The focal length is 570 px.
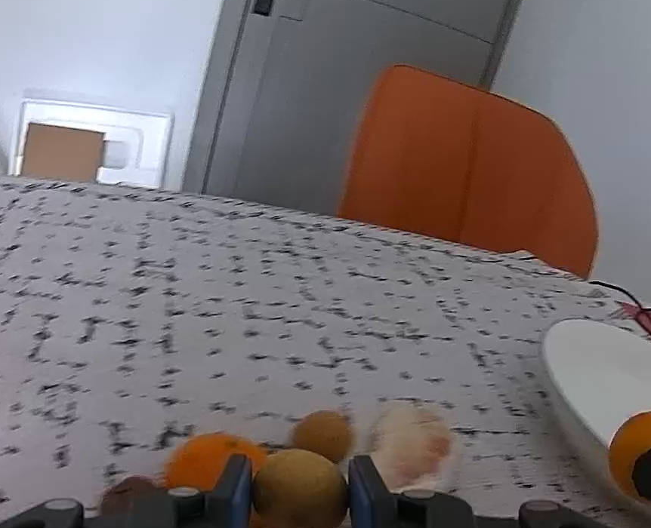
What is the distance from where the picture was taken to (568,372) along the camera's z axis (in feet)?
1.11

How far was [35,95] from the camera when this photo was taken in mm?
1459

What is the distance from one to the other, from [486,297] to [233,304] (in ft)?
0.73

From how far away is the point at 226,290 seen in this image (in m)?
0.35

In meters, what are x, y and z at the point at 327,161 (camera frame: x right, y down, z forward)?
(0.007, -0.322, 1.750)

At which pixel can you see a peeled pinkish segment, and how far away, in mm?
(415, 455), 236 mm

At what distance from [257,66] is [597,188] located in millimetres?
992

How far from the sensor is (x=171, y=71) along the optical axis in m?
1.54

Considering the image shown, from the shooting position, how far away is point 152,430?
0.22 meters

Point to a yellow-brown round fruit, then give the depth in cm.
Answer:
(300, 490), 12.3 cm

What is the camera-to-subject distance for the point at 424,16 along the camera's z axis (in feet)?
5.28

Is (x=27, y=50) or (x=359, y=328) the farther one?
(x=27, y=50)

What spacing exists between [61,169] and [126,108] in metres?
0.26

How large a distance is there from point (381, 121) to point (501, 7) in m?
1.25

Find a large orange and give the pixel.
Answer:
(208,458)

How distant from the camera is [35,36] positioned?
1.38 metres

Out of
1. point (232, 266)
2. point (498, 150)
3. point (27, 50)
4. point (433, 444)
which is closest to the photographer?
point (433, 444)

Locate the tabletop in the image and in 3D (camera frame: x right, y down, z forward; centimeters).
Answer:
(83, 345), at (-11.9, 3.8, 25.7)

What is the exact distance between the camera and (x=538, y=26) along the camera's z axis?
5.021 feet

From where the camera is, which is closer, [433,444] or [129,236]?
[433,444]

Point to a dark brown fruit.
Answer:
(124,496)

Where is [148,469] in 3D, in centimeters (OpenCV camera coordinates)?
(-7.1, 8.1, 20.5)
